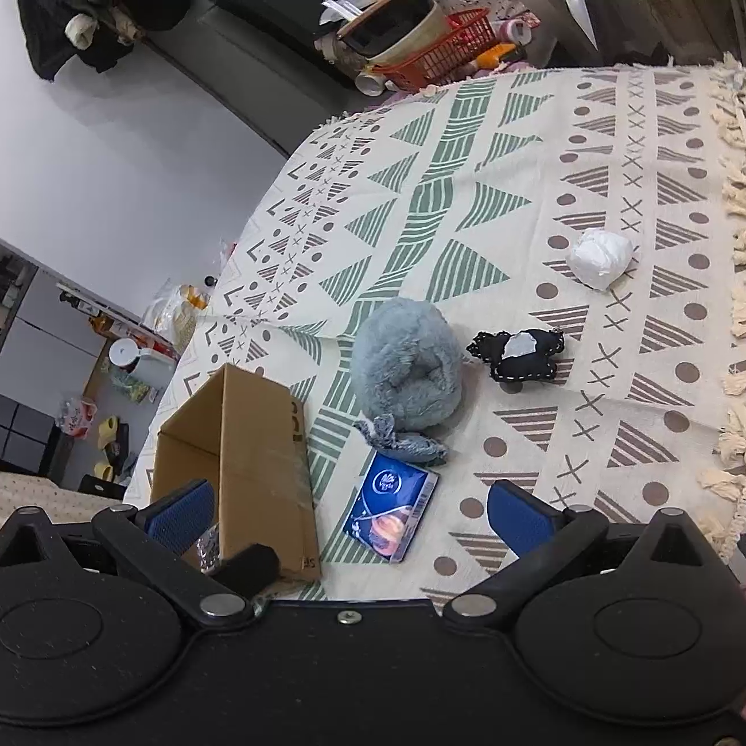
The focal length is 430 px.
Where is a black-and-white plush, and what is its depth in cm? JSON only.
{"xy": [520, 356], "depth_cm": 26.3}
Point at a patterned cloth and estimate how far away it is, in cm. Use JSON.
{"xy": [453, 198], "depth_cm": 40.1}
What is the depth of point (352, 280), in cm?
46.6
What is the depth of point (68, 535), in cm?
7.4
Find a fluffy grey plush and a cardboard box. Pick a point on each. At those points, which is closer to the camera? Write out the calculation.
Fluffy grey plush: pixel (405, 369), depth ≈ 27.1 cm
Cardboard box: pixel (236, 434), depth ≈ 33.9 cm
Compare the depths: 27.1 < 33.9
Closer: fluffy grey plush
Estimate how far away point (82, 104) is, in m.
1.044
